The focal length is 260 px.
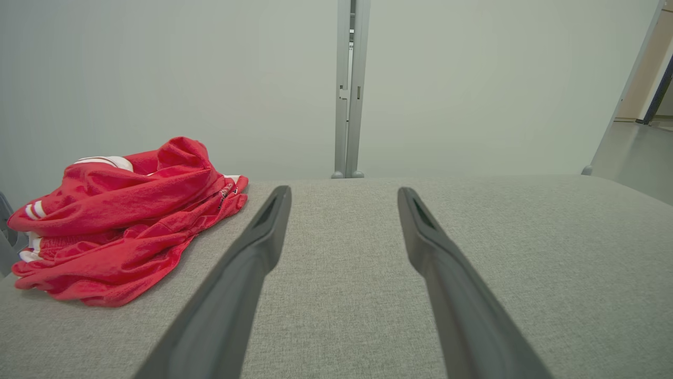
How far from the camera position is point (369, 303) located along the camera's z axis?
24.4 centimetres

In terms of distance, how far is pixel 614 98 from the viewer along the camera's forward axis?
0.86 m

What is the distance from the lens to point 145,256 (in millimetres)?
264

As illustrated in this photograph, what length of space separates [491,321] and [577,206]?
523 mm

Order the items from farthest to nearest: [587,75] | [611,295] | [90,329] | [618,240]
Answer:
[587,75]
[618,240]
[611,295]
[90,329]

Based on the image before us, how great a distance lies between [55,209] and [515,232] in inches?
21.98

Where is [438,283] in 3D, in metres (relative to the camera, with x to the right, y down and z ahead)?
(0.029, 0.029, 0.072)

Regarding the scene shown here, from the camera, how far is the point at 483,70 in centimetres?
75.8

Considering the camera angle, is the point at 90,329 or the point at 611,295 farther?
the point at 611,295

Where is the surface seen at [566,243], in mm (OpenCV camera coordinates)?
(303, 82, 327)

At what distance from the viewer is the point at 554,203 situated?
0.42 m

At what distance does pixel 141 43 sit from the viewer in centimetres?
60.5

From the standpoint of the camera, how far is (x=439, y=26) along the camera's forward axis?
690mm

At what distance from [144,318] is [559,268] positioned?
1.441 ft

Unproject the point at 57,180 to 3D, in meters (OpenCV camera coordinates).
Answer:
(-0.820, -0.002, 0.712)

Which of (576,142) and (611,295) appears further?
(576,142)

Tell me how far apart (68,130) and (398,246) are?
90.2cm

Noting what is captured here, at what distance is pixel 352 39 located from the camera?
683 millimetres

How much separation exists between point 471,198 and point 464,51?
0.52 metres

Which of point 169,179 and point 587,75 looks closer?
point 169,179

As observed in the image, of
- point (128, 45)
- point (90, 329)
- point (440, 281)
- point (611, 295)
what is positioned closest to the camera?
point (440, 281)

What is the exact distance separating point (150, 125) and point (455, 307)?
2.790ft

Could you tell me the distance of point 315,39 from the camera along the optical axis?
2.173 ft
